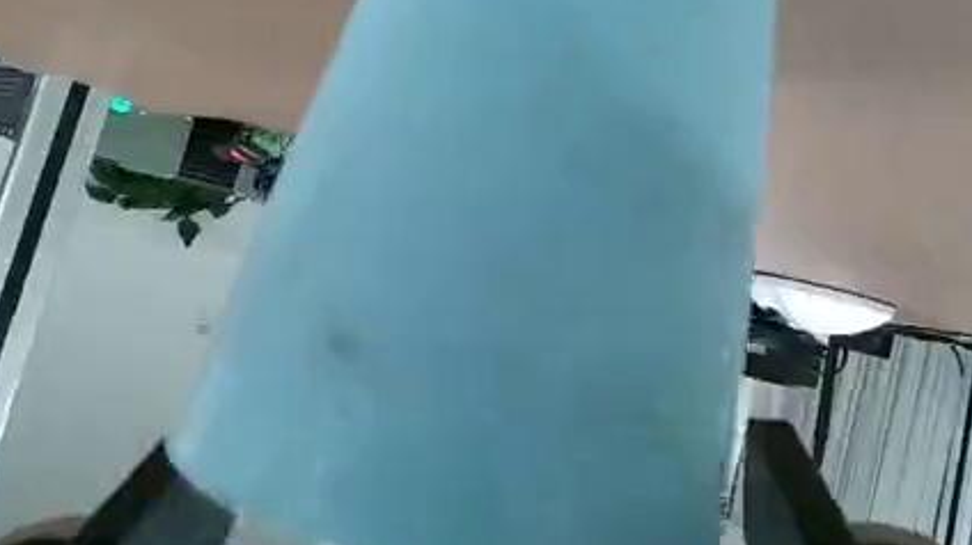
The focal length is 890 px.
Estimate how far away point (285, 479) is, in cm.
8.6
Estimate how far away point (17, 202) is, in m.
0.51
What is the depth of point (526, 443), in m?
0.09
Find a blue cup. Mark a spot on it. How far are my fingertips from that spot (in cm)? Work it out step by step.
Where the fingertips would meet: pixel (493, 433), depth ≈ 15.6 cm
Blue cup: pixel (468, 390), depth ≈ 8.6 cm
Forward = object depth − fingertip depth = 8.6 − 15.6 = -7.0 cm
Right of the fingertips ≈ 0.1 cm
Down from the fingertips ≈ -2.7 cm
Total distance = √(forward² + right² + down²) = √((-7.0)² + 0.1² + (-2.7)²) = 7.5 cm
